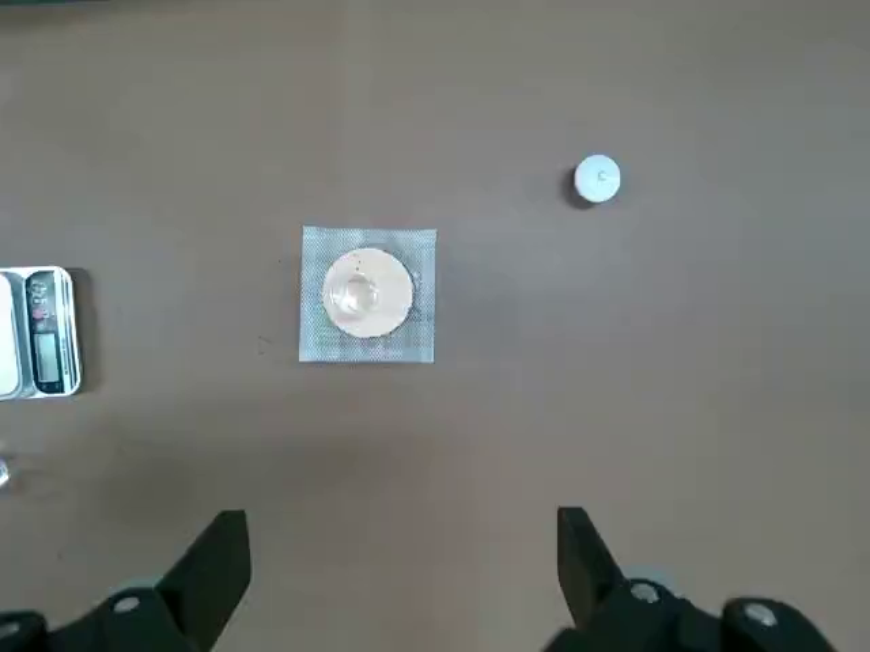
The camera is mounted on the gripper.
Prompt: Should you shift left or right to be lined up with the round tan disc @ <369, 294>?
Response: left

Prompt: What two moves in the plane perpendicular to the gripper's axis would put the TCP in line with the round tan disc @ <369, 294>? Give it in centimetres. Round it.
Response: 6 left; 5 up

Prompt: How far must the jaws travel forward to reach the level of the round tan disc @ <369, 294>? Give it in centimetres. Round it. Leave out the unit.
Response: 34

